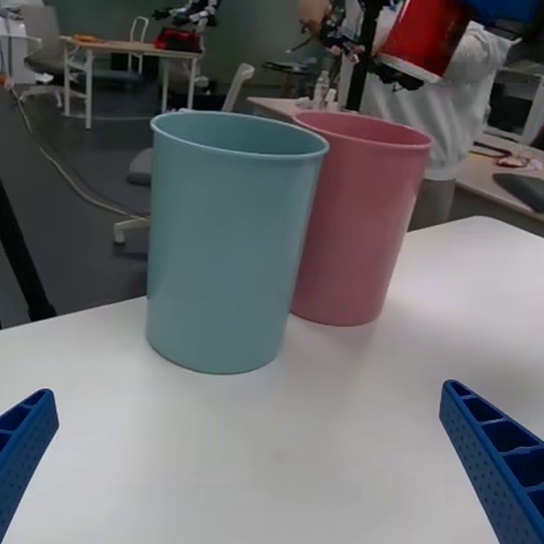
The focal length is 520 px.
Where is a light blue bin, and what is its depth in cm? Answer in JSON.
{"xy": [229, 217], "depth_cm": 38.2}
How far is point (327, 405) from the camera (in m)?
0.440
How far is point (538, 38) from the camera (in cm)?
41.5
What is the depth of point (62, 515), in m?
0.306
